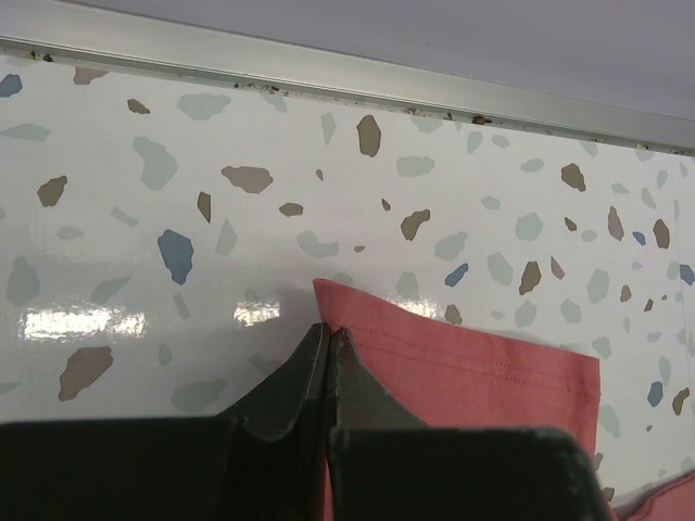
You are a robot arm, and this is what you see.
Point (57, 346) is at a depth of 151 mm.
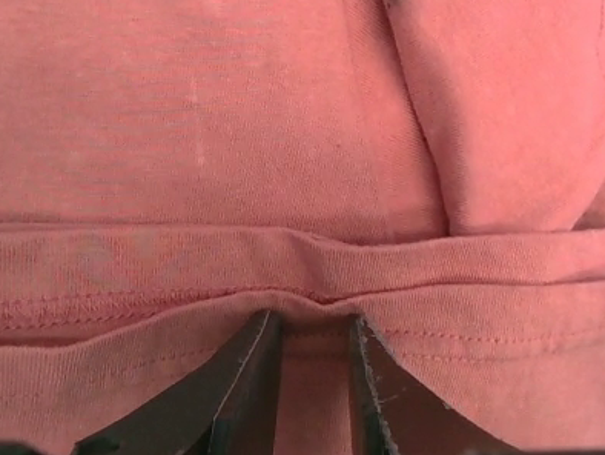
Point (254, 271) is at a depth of 148 mm.
